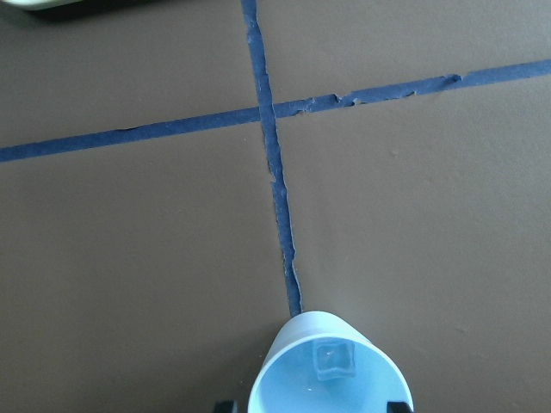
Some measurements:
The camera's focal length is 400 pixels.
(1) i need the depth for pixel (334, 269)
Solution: 26.7 centimeters
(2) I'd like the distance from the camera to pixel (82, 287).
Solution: 27.3 centimeters
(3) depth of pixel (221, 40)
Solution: 26.9 centimeters
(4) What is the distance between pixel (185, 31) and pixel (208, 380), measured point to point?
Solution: 23.8 centimeters
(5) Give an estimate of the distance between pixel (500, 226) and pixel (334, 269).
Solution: 11.3 centimeters
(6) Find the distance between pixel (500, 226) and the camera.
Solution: 26.3 centimeters
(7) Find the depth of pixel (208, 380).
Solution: 27.0 centimeters
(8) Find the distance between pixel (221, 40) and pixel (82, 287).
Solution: 19.4 centimeters
